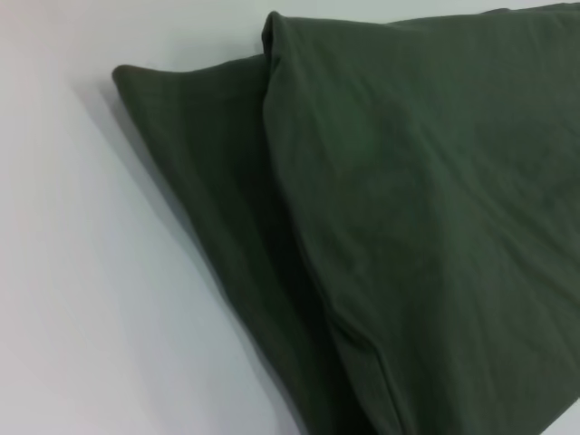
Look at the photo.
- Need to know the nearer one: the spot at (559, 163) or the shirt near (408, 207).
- The shirt near (408, 207).
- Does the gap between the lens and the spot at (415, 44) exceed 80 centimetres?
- No.
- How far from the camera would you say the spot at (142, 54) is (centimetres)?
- 26 centimetres.
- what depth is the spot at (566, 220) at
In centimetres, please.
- 32 centimetres.
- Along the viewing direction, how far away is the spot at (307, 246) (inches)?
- 9 inches.
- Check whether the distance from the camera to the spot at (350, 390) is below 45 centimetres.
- Yes.
